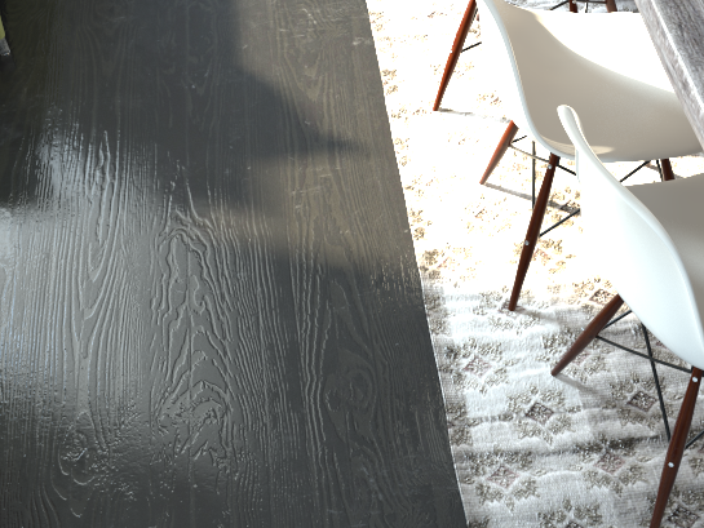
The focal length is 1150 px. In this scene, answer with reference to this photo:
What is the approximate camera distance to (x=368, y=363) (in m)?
2.33

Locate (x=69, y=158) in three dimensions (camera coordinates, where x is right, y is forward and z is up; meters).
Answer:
(-0.69, 2.83, 0.26)

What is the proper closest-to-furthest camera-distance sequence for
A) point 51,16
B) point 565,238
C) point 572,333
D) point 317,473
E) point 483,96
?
1. point 317,473
2. point 572,333
3. point 565,238
4. point 483,96
5. point 51,16

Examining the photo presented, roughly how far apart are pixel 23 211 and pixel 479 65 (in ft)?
3.91

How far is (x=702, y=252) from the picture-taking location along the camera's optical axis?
1.94m

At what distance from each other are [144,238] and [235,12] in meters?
0.87

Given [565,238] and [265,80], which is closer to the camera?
[565,238]

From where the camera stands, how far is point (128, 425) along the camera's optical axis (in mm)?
2276

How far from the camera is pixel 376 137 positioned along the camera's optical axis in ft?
9.19

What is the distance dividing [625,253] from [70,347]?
4.13 ft

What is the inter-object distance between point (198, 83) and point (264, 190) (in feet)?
1.50

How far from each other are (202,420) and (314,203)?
0.63 m

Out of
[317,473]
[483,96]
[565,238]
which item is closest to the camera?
[317,473]

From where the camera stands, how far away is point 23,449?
2.25 meters

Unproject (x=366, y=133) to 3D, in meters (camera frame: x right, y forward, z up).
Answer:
(0.04, 2.81, 0.32)

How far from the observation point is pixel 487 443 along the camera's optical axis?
2.18 m

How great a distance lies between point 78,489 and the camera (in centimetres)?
218

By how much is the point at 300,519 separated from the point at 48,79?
1.52m

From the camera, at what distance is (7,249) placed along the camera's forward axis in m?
2.63

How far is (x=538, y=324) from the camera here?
2363mm

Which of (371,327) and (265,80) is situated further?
(265,80)

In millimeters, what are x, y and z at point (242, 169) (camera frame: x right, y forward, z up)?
(-263, 2757, 226)

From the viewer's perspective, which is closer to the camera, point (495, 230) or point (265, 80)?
point (495, 230)
